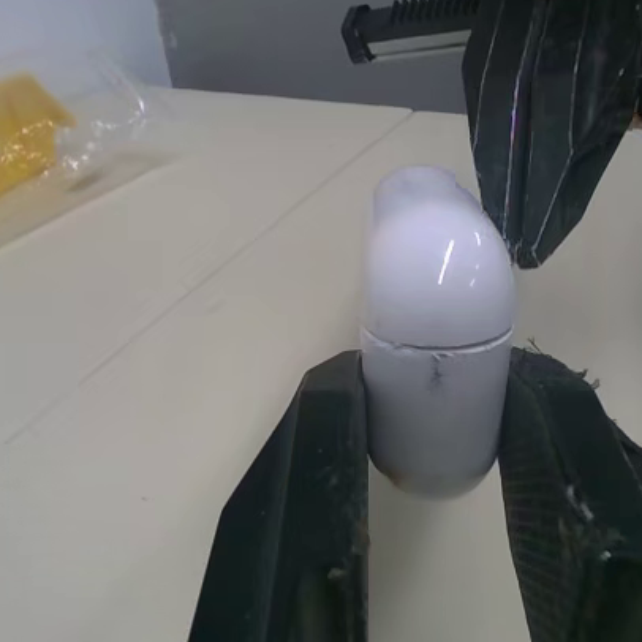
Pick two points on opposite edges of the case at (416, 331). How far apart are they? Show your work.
Actual size ≈ 1.9 cm
Endpoints: (361, 328), (511, 337)
Size in pixels = √((511 − 361)² + (337 − 328)²) = 150 px
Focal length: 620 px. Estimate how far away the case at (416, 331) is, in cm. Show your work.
Depth = focal length × actual size / size in pixels = 620 × 1.9 / 150 = 7.9 cm
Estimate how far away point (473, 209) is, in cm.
8.4
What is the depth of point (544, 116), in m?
0.103
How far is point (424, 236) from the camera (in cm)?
7.7
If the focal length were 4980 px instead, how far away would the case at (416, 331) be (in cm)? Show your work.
Depth = focal length × actual size / size in pixels = 4980 × 1.9 / 150 = 63.1 cm
